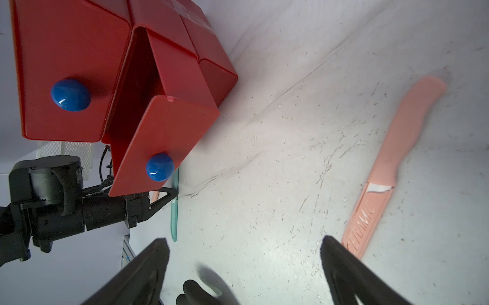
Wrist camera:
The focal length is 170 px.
If the image is split into two equal columns numbered 0 and 1 from the left, which holds the blue knob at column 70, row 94, column 0 or column 1? -> column 0
With 12 o'clock as straight ahead, which is closer to the direction of the blue knob for a viewer in front of the camera looking back at it: 3 o'clock or 9 o'clock? -> 3 o'clock
